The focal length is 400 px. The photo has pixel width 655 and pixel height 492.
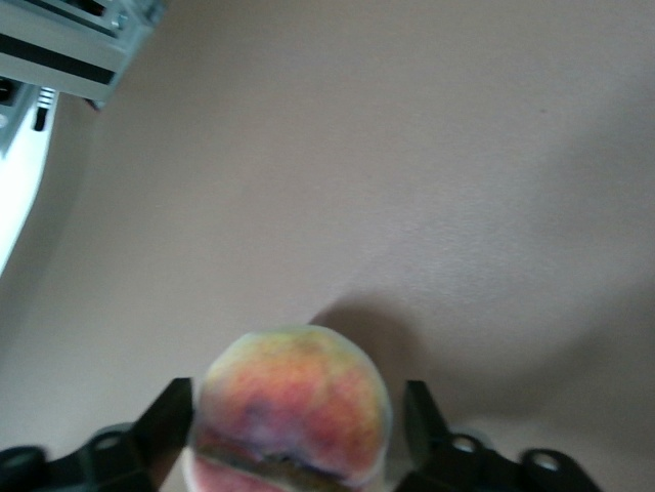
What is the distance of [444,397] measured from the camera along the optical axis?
0.157 metres

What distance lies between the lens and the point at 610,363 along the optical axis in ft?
0.420

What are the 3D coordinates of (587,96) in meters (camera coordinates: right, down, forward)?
(0.085, -0.050, 0.129)

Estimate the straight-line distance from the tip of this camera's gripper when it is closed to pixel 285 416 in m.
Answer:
0.049

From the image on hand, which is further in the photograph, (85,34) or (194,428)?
(85,34)

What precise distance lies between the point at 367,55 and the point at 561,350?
13.8 cm

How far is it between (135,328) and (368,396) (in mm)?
198

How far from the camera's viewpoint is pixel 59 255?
31.1cm

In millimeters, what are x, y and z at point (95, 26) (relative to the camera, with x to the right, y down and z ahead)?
(-144, -136, 240)

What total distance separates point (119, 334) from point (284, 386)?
0.203 m

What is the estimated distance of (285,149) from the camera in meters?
0.195

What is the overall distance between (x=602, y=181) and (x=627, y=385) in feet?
0.217

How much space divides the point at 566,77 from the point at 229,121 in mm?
157

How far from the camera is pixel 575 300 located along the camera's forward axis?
5.23 inches

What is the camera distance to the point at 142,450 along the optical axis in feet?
0.371

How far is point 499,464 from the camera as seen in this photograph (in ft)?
0.341

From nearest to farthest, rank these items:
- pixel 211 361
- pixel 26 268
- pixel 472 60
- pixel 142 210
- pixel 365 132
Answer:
pixel 472 60 → pixel 365 132 → pixel 211 361 → pixel 142 210 → pixel 26 268

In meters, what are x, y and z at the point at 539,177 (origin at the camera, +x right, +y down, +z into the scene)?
(0.073, -0.024, 0.137)

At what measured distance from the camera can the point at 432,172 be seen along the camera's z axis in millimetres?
157

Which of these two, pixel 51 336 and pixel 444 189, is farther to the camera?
pixel 51 336

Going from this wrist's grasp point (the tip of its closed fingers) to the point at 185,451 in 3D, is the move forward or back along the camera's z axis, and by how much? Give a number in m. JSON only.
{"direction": "back", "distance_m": 0.036}

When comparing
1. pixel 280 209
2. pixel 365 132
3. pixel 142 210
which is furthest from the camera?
pixel 142 210

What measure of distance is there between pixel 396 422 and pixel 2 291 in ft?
1.285

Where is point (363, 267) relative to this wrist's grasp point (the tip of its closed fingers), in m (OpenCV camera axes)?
(0.026, -0.051, 0.010)

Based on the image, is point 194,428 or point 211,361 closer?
point 194,428

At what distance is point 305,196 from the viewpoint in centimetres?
18.9

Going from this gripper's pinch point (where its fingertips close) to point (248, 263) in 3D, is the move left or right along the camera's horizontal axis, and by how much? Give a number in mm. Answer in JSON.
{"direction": "left", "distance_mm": 32}
